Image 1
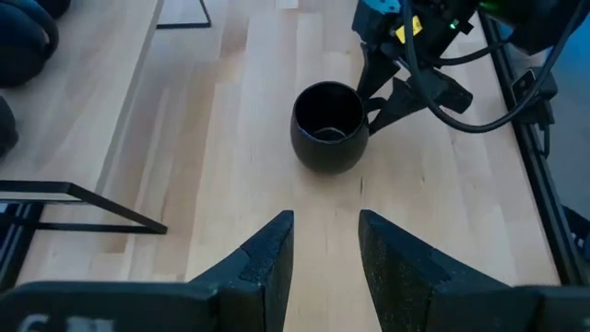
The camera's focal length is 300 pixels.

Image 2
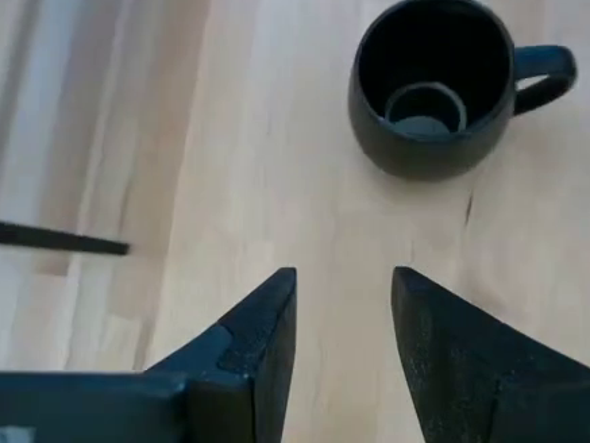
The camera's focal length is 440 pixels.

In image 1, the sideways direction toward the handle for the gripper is left.
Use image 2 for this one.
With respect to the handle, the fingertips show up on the left side of the frame.
